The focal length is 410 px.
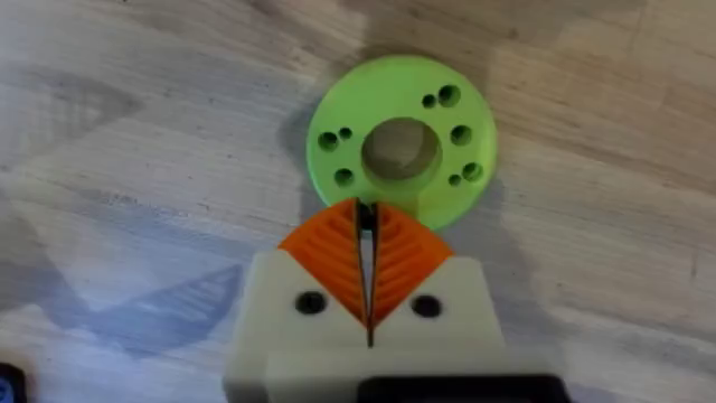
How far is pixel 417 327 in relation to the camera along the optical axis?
0.131 metres

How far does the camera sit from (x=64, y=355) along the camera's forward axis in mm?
269

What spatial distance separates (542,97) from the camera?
199 mm

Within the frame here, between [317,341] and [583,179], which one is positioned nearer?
[317,341]

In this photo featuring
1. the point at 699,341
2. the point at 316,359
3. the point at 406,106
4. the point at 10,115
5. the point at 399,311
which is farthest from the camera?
the point at 699,341

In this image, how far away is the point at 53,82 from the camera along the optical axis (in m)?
0.198

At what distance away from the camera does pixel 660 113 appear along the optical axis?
0.201 meters

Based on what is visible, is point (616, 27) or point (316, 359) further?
point (616, 27)

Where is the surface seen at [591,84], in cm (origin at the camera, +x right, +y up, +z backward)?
(10.9, 5.3, -19.6)

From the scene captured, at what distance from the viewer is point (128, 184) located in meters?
0.219

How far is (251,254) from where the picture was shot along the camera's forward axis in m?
0.236

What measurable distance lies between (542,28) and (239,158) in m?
0.158

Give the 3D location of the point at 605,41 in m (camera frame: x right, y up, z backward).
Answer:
(0.112, 0.071, -0.188)

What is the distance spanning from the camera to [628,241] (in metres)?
0.231

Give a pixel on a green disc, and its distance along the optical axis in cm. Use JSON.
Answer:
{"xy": [399, 146], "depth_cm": 20.6}

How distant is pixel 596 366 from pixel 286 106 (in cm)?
25.6

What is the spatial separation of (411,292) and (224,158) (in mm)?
123

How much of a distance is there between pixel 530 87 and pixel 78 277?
0.897 feet
